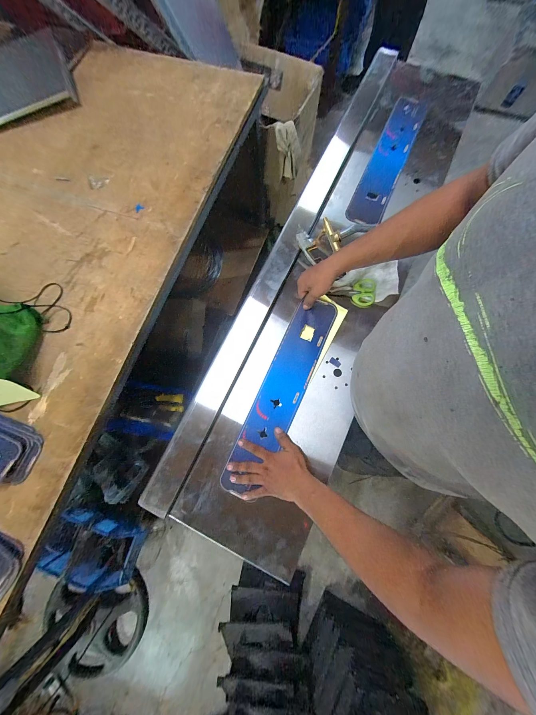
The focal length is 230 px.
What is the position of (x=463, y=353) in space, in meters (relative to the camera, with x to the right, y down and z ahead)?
(0.153, -0.003, 0.181)

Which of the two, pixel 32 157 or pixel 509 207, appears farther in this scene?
pixel 32 157

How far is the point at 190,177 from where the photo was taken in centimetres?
63.8

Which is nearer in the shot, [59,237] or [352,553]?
[352,553]

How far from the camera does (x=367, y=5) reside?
1.571 m

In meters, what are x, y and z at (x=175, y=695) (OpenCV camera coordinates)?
(-0.421, 1.537, 1.048)

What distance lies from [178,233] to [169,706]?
1951mm

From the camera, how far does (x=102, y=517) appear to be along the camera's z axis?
92.6 centimetres

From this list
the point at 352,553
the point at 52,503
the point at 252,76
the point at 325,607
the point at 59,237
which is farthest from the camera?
the point at 325,607

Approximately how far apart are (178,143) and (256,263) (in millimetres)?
682

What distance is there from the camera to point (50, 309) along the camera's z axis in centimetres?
55.0

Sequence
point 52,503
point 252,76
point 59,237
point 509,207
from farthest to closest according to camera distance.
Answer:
point 252,76 → point 59,237 → point 52,503 → point 509,207

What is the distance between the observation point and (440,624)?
8.97 inches

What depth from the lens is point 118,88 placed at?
0.704 meters

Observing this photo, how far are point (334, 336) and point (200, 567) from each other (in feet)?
4.232

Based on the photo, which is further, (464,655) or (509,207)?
(464,655)

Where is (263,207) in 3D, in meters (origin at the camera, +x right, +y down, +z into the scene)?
(-0.021, -0.751, 1.150)

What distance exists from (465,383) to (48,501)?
2.424 ft

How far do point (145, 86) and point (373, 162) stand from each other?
725mm

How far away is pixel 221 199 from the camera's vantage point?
102.6 cm

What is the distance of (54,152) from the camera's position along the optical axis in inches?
26.36

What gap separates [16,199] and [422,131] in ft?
3.912

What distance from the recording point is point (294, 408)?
1.755 ft
